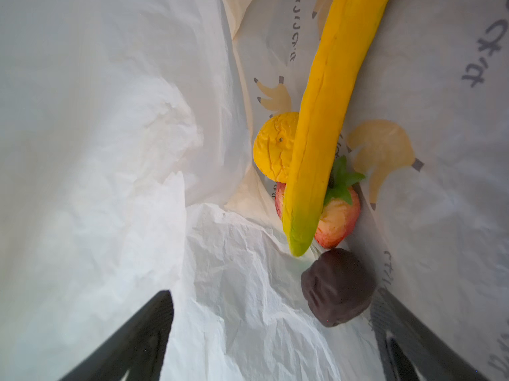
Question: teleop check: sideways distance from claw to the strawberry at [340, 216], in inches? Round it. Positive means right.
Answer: 2

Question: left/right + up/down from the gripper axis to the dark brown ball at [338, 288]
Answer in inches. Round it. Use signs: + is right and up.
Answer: (2, -3)

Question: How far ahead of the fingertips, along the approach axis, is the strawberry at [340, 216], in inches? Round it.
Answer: 3

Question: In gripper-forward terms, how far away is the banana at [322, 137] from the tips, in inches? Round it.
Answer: 3

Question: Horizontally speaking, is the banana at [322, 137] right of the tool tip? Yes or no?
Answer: Yes.

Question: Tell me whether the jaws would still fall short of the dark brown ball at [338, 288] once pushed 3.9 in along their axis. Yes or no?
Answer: No.

